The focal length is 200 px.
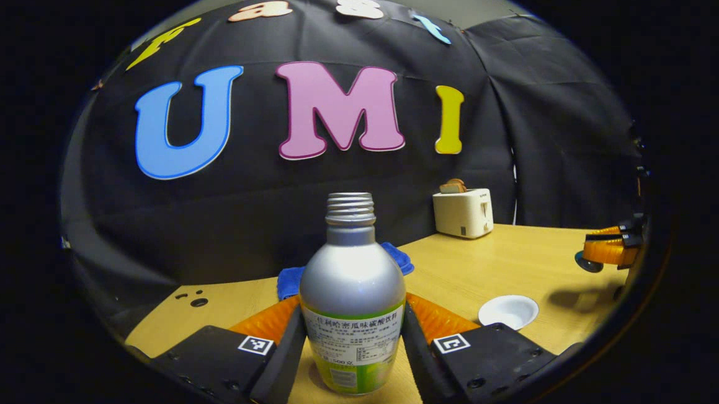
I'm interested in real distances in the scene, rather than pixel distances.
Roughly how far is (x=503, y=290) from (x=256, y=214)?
0.517 metres

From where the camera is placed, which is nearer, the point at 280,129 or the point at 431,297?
the point at 431,297

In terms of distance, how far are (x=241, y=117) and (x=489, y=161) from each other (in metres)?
0.894

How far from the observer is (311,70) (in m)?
0.421

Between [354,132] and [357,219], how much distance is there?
1.452ft

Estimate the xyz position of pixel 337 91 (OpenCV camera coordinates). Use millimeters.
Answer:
(-58, -334, 455)

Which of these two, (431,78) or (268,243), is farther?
(431,78)

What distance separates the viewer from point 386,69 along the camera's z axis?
49.9cm

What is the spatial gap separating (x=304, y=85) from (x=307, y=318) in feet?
1.790

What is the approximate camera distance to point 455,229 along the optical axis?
1.857 ft

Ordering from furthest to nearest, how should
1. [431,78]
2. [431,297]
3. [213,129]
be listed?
[431,78]
[213,129]
[431,297]

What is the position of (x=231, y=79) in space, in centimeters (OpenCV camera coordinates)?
(-33.9, -37.1, 34.9)

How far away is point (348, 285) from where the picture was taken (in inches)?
3.18

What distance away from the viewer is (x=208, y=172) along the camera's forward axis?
14.56 inches

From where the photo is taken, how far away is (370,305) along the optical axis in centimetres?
7.8

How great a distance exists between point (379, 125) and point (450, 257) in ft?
1.382

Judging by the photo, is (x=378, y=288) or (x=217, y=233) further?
(x=217, y=233)

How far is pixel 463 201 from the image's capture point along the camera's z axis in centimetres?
52.8

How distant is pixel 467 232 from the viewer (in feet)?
1.716

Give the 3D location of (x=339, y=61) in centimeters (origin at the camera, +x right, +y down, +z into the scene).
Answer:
(-5.6, -46.4, 44.4)

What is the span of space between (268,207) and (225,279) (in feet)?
0.821

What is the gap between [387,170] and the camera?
53.7 cm

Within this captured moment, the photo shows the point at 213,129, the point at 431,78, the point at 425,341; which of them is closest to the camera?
the point at 425,341
